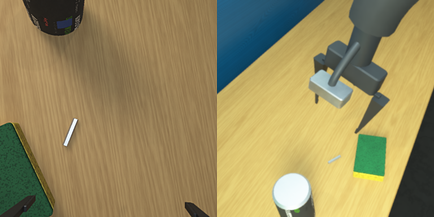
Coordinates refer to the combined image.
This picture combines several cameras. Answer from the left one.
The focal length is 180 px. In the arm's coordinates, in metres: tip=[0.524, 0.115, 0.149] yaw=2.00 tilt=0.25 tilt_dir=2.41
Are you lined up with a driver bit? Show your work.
Driver bit: pixel (70, 132)
Going straight down, the gripper lands at: (93, 169)
Offset right in the picture ~ -0.031 m
Offset up in the picture ~ 0.044 m
Picture right, in the arm's axes = (cos(yaw), sin(yaw)) = (cos(2.00), sin(2.00)) = (-0.416, 0.909)
Picture up, in the arm's axes = (-sin(yaw), cos(yaw)) = (-0.909, -0.416)
Move = offset right * picture right + offset up * picture up = -0.031 * (-0.416, 0.909) + 0.044 * (-0.909, -0.416) = (-0.027, -0.046) m
Goal = tip + move = (0.524, 0.115) + (-0.027, -0.046) = (0.497, 0.069) m
Distance to move = sqrt((-0.027)**2 + (-0.046)**2) = 0.053 m
Lined up (within 0.02 m)? 0.053 >= 0.02, so no
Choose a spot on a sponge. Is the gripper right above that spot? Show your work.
Sponge: pixel (3, 174)
Going straight down, the gripper lands at: (93, 169)
Offset right in the picture ~ -0.092 m
Offset up in the picture ~ 0.004 m
Picture right, in the arm's axes = (cos(yaw), sin(yaw)) = (cos(2.00), sin(2.00)) = (-0.416, 0.909)
Picture up, in the arm's axes = (-sin(yaw), cos(yaw)) = (-0.909, -0.416)
Move = offset right * picture right + offset up * picture up = -0.092 * (-0.416, 0.909) + 0.004 * (-0.909, -0.416) = (0.035, -0.085) m
Goal = tip + move = (0.524, 0.115) + (0.035, -0.085) = (0.559, 0.030) m
Distance to move = sqrt(0.035**2 + (-0.085)**2) = 0.092 m
Lined up (within 0.02 m)? 0.092 >= 0.02, so no
